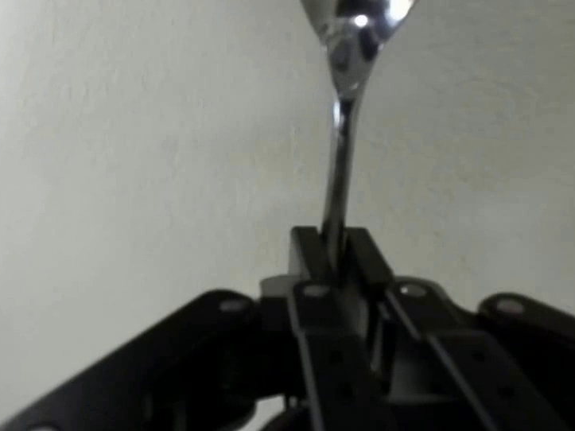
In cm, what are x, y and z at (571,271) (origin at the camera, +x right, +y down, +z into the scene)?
(14.5, 2.9, 32.2)

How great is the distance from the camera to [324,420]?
8.2cm

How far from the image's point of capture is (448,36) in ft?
1.08

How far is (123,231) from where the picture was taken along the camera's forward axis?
42.1 centimetres

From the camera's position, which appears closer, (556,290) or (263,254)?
(556,290)

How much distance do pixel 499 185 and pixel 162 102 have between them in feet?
0.73

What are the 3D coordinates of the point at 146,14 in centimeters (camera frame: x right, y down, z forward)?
(-10.1, -14.4, 40.5)

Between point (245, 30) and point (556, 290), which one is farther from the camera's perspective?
point (245, 30)

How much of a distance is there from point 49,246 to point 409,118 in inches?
11.33

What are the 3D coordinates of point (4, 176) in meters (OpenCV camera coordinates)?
(-0.233, -0.032, 0.458)

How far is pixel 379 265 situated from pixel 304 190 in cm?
22.5

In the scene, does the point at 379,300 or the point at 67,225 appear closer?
the point at 379,300

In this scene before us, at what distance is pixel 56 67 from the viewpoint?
43.6 centimetres

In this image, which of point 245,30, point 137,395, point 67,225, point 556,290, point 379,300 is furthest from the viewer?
point 67,225

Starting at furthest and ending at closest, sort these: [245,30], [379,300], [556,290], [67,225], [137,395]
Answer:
[67,225]
[245,30]
[556,290]
[379,300]
[137,395]

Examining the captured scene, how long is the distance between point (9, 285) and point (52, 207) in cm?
8.1

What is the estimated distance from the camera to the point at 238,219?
1.270ft

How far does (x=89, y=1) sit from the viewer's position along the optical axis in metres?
0.42

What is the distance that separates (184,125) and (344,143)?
0.812 feet

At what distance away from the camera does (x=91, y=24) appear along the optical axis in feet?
1.39

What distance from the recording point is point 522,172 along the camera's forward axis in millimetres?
324

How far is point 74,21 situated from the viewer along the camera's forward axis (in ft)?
1.41

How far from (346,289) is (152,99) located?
290mm
